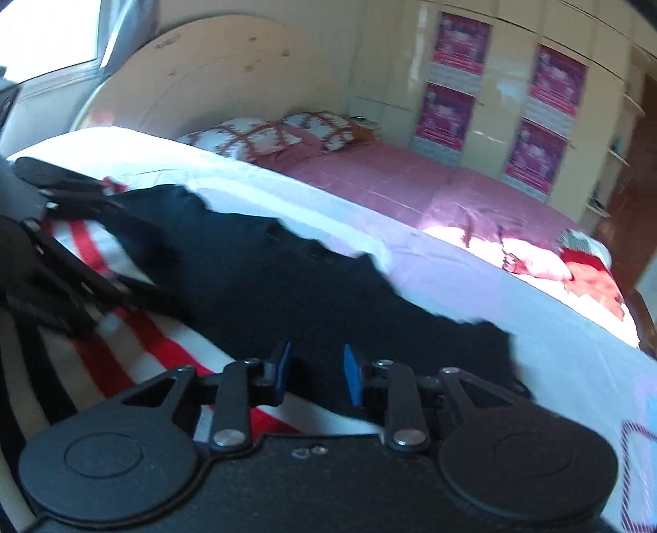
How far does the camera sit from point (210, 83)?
1119mm

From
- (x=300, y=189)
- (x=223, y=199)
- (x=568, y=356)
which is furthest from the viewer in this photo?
(x=300, y=189)

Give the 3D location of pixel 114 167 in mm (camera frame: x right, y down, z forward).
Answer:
(-314, -175, 373)

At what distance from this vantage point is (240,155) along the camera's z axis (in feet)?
3.349

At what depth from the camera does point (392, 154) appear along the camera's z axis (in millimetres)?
1659

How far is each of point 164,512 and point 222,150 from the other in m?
1.142

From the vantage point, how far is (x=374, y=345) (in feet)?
0.608

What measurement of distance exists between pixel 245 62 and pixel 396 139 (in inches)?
56.51

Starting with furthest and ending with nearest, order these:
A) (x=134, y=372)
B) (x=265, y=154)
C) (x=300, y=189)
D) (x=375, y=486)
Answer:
(x=265, y=154) → (x=300, y=189) → (x=134, y=372) → (x=375, y=486)

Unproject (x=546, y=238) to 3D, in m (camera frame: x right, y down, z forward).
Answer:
(0.934, -0.178, 1.016)

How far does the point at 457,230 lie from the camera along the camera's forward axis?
0.864 meters

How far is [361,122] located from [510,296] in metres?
2.339

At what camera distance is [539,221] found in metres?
1.149

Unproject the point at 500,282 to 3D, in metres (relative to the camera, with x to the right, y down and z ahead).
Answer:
(0.174, 0.001, 0.262)

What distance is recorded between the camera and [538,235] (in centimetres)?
100.7

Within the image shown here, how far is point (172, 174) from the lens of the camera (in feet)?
1.161

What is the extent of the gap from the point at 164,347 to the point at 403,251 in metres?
0.211

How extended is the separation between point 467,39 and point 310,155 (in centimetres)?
160.4

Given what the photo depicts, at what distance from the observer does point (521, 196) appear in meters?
1.386

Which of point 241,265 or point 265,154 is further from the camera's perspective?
point 265,154

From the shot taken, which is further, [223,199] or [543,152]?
[543,152]

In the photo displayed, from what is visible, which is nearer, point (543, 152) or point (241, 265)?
point (241, 265)

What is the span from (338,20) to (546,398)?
235.1 centimetres
